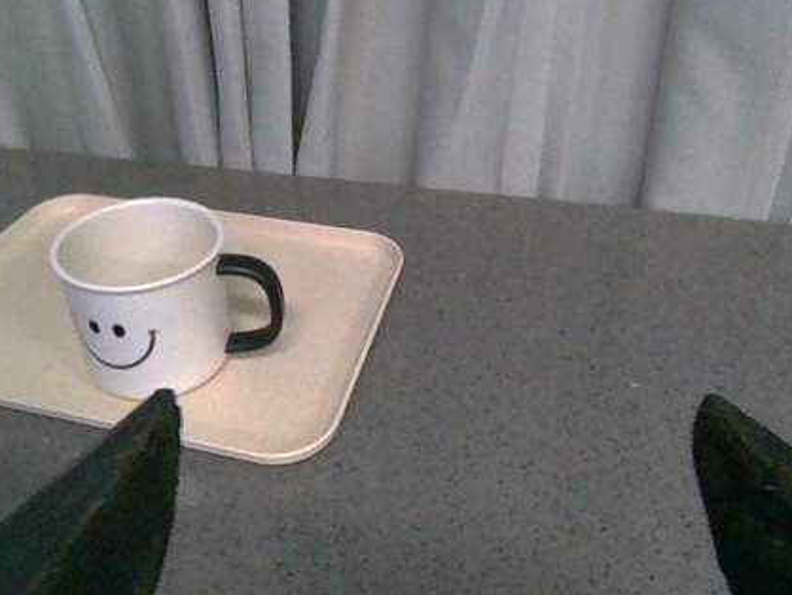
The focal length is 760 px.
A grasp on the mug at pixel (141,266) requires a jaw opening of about 107 mm.
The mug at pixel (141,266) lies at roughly 481 mm from the camera.
